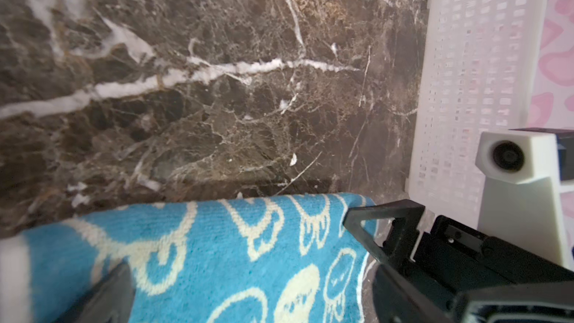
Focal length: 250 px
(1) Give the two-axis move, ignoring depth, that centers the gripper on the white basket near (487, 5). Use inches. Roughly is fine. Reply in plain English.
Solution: The gripper is lined up with the white basket once it moves 11 inches to the right and 3 inches up.
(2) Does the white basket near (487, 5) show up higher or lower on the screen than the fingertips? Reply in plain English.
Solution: In the picture, the white basket near (487, 5) appears higher than the fingertips.
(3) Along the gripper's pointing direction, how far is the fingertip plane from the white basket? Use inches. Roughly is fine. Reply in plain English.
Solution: To be level with the white basket, the gripper must still advance 10 inches.
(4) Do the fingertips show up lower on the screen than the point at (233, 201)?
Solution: Yes.
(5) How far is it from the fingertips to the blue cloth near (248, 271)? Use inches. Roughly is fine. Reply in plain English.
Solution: Distance from the claw tips to the blue cloth is estimated at 2 inches.
